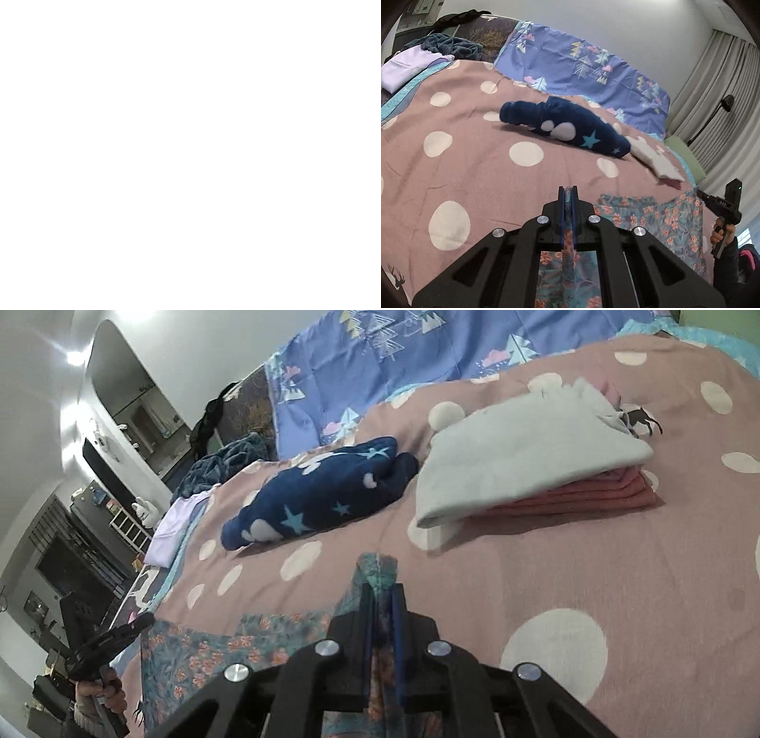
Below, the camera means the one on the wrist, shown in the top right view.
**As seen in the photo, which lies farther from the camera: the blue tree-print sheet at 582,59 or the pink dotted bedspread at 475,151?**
I think the blue tree-print sheet.

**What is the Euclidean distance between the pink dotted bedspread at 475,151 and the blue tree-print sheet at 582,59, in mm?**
915 millimetres

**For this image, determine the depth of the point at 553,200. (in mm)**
It's roughly 216 millimetres from the lens.

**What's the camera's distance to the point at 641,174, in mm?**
Estimated at 391 millimetres.

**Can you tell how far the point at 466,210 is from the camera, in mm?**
The camera is 147 millimetres from the point at 466,210.

